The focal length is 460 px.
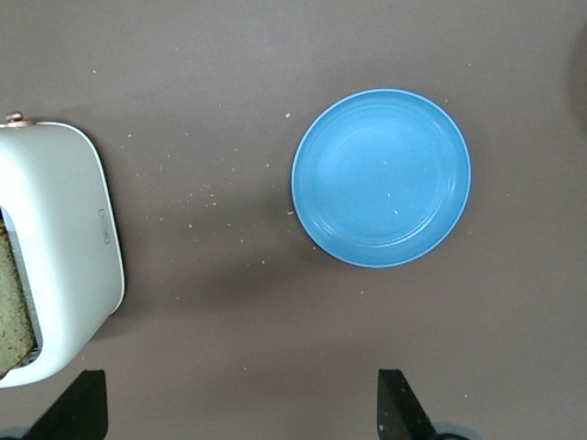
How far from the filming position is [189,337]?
0.56m

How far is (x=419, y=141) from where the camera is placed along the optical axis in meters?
0.52

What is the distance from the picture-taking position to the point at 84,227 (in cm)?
43.6

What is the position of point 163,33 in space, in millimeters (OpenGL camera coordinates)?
(-140, 200, -480)

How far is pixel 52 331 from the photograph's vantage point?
0.38 meters

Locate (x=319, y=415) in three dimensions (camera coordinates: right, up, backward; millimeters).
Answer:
(33, -253, -603)

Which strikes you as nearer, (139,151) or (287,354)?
(139,151)

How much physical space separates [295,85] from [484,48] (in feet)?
0.69

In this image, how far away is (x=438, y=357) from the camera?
1.941ft

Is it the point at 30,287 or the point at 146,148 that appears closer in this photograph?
the point at 30,287

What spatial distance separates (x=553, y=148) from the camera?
536 mm

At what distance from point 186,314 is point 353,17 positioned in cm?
39.2

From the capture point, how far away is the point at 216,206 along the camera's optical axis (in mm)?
528

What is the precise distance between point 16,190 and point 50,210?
0.03 m

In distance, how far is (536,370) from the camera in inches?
23.80

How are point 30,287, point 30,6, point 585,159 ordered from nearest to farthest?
point 30,287, point 30,6, point 585,159

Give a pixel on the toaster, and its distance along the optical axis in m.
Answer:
[56,211], 0.385 m

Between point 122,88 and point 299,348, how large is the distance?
1.215ft
